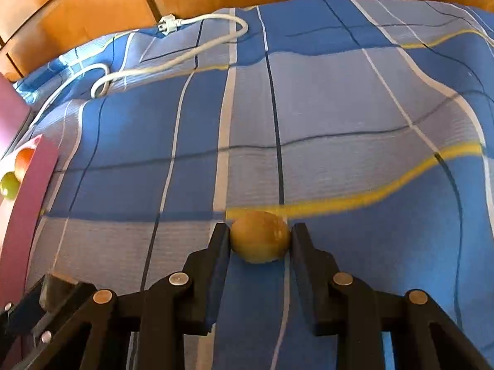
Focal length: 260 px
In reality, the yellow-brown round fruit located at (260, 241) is 27mm wide.
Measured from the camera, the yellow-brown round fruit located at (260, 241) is 106mm away.
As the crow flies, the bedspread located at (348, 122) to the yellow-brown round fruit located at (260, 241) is 105mm.
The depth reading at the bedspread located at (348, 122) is 166mm.
